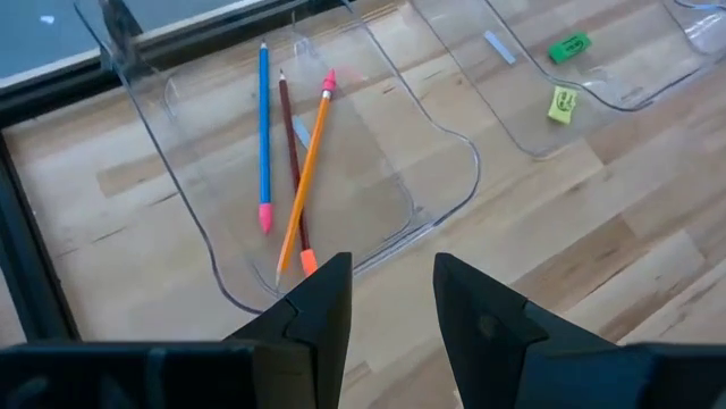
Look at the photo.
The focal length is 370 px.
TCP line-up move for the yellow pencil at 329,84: Left: 0.045m, up: 0.046m.
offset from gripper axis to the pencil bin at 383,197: Right: 0.005m, down: 0.048m.
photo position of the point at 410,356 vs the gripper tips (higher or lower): Lower.
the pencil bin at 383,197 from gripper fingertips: 0.220m.
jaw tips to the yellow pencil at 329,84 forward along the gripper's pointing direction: 0.261m.
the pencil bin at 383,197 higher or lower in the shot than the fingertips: Higher.
